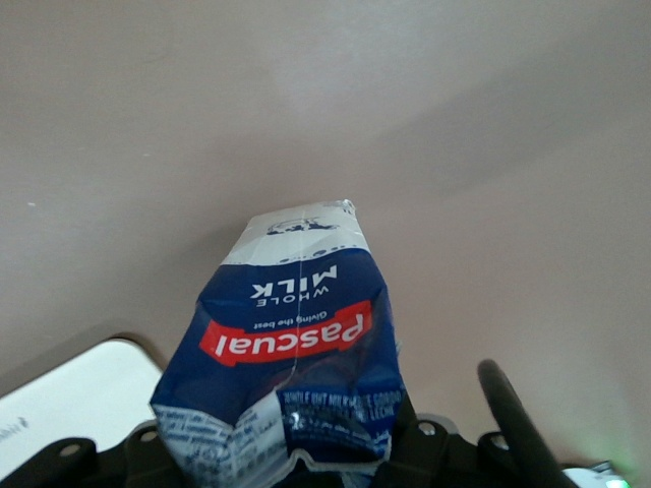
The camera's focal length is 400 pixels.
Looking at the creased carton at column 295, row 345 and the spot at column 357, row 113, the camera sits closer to the creased carton at column 295, row 345.
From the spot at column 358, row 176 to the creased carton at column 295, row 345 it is 32 centimeters.
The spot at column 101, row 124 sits 39 centimeters from the camera.
